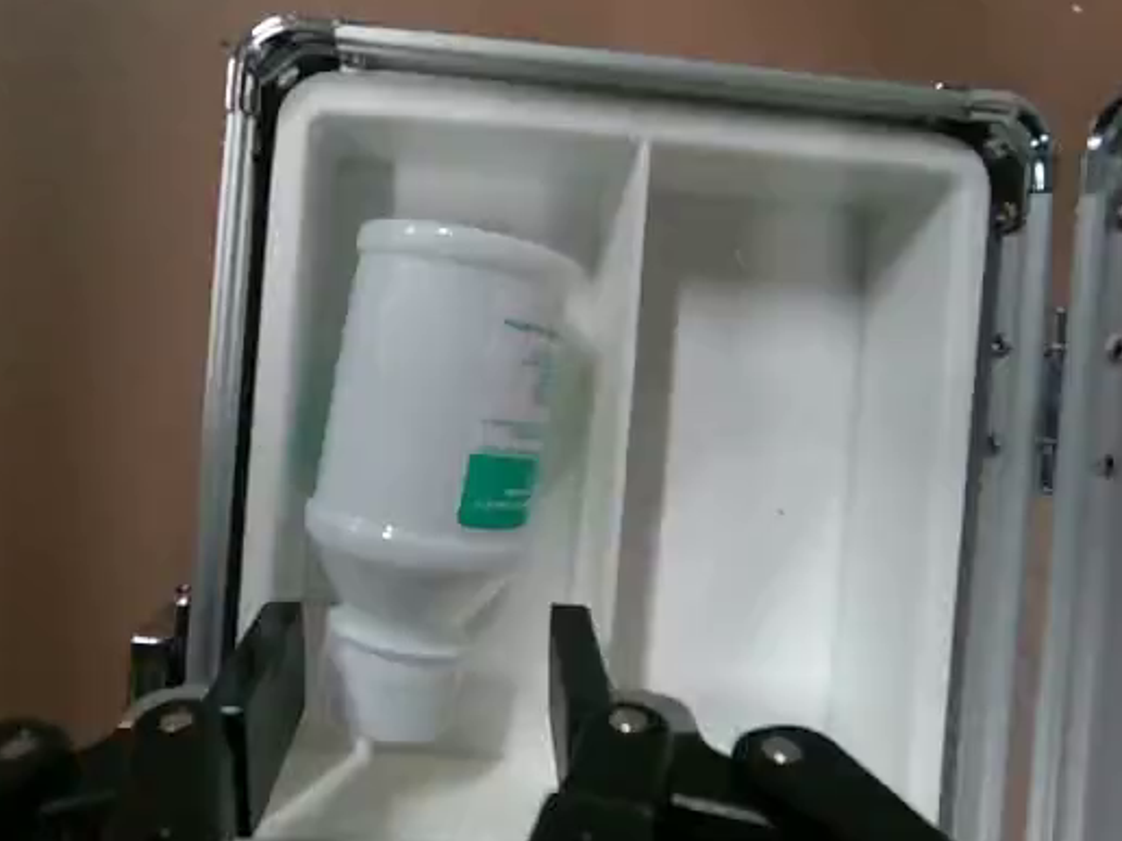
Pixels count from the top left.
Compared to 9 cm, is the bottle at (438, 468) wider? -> no
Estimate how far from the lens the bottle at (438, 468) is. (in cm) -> 15.5 cm
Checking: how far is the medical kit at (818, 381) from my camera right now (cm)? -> 20.1 cm
